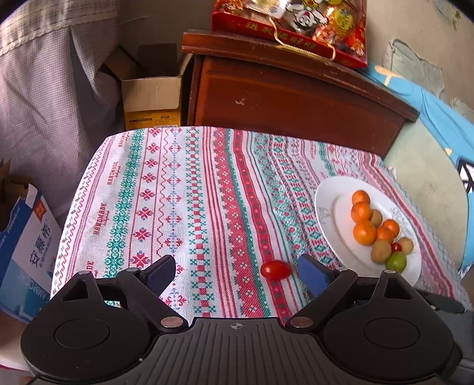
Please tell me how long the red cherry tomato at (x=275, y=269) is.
It comes to about 30 mm.

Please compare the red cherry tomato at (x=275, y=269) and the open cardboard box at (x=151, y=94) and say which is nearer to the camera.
Closer: the red cherry tomato

